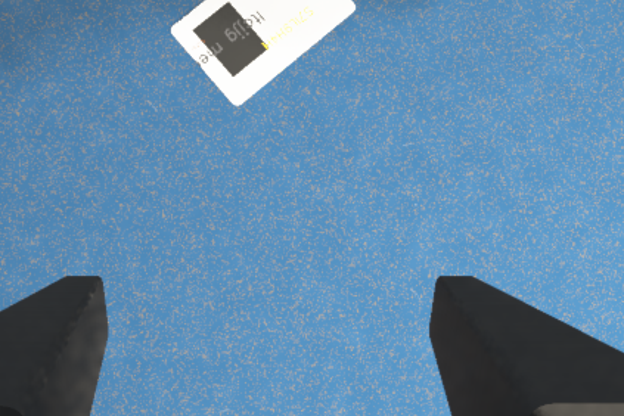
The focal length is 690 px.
Distance of pixel column 565, row 146 from the gripper fingertips?
=> 28 centimetres
quick check: pixel column 334, row 244 left or right of the tool tip
=> Right
By how much should the gripper move forward to bring its tips level with the card?
=> 25 centimetres
What forward distance along the tool axis separates the fingertips from pixel column 334, row 244?
=> 18 centimetres
